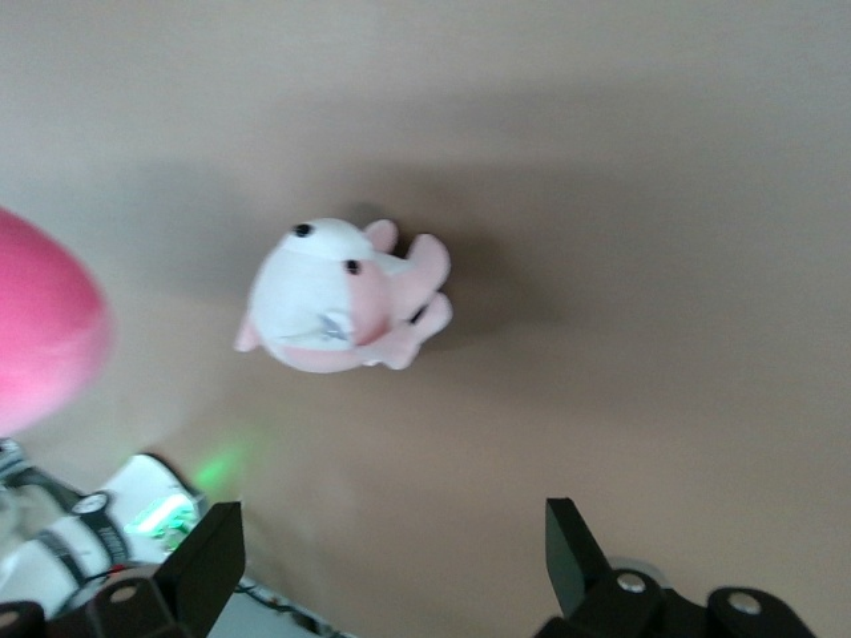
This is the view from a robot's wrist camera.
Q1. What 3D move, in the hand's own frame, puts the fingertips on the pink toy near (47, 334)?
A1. 0.161 m left; 0.046 m up; 0.074 m forward

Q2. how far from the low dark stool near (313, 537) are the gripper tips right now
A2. No low dark stool in this image

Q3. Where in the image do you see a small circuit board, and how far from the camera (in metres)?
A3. Not found

